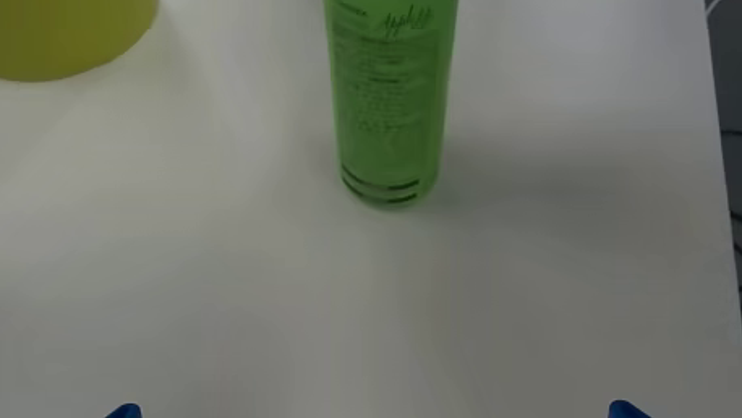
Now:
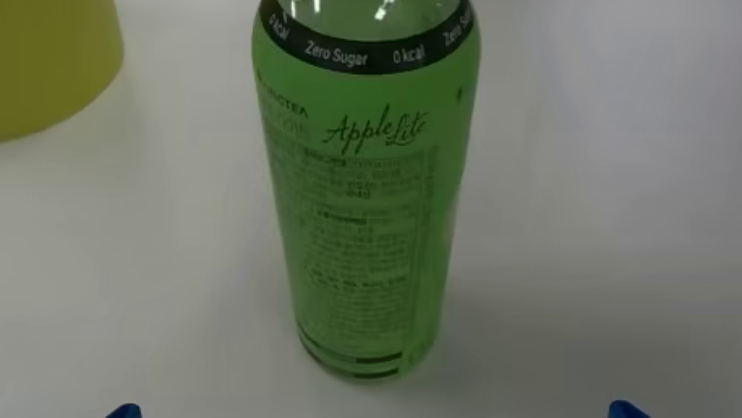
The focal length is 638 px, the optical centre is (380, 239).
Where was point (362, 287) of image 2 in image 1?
[394, 129]
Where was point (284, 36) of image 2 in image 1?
out of view
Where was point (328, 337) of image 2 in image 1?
[370, 173]
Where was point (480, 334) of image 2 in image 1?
[468, 169]
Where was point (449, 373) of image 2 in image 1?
[450, 195]
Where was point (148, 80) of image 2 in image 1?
[184, 12]
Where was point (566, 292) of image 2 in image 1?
[525, 136]
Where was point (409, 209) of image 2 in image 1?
[423, 71]
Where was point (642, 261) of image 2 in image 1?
[577, 111]
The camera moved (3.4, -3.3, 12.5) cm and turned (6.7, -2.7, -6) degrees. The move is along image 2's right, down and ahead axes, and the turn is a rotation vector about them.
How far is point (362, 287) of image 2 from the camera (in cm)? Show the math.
In image 1: (394, 129)
Lens distortion: small
Corrected for the turn = (394, 129) rotated by (-6.7, 2.7, 6) degrees = (431, 208)
Parallax in y = 208 - 287 = -79 px
Pixels from centre = 208 - 239 = -31 px
Depth = (focal length * move down - pixels from centre * move ahead) / parallax = (638 * (-3.3) - (-31) * 12.5) / (-79) = (-2105.4 - (-387.5)) / (-79) = -1717.9 / (-79) = 21.7 cm
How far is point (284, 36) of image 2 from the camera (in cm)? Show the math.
In image 1: out of view, so can't triangulate
Depth by eye ≈ 15.4 cm
